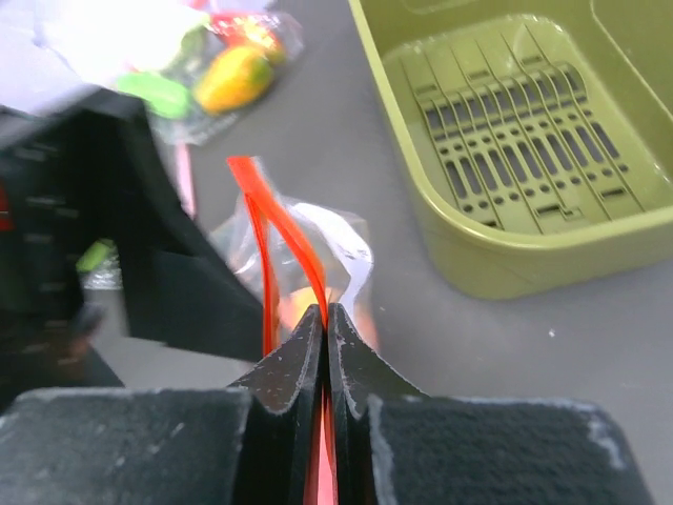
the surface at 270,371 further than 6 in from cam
No
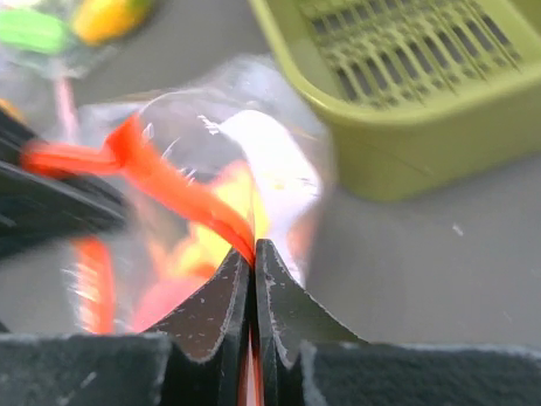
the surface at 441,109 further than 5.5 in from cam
Yes
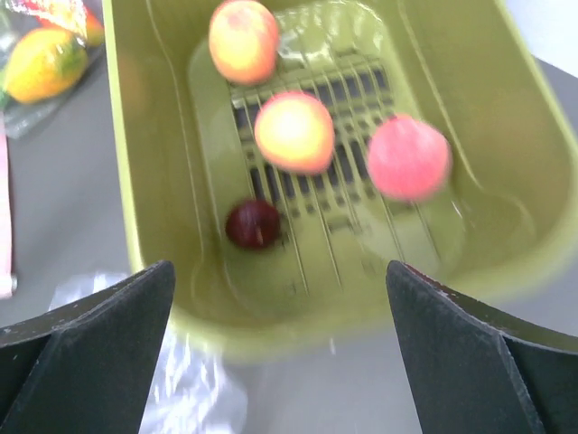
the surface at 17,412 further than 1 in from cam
Yes
